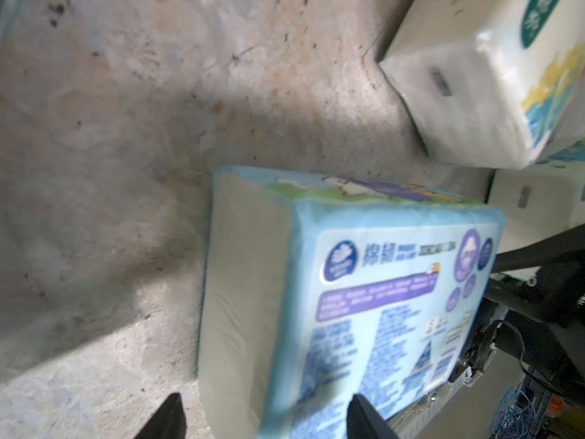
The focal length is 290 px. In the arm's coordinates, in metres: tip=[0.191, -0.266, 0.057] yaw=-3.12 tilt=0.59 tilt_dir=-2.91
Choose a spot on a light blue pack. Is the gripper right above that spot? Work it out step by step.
Light blue pack: pixel (350, 267)
Spot straight below the gripper: (266, 402)
Gap right in the image ≈ 0.027 m
Gap up in the image ≈ 0.040 m
Image right, in the arm's axes = (cos(yaw), sin(yaw)) = (cos(-3.12), sin(-3.12)) = (-1.000, -0.022)
Image up, in the arm's axes = (-sin(yaw), cos(yaw)) = (0.022, -1.000)
Move = gap right × image right + gap up × image up = 0.027 × (-1.000, -0.022) + 0.040 × (0.022, -1.000) = (-0.026, -0.041) m
Target = tip + move = (0.191, -0.266) + (-0.026, -0.041) = (0.165, -0.307) m
Distance to move = √((-0.026)² + (-0.041)²) = 0.049 m
Lined up (within 0.02 m)? 0.049 ≥ 0.02, so no
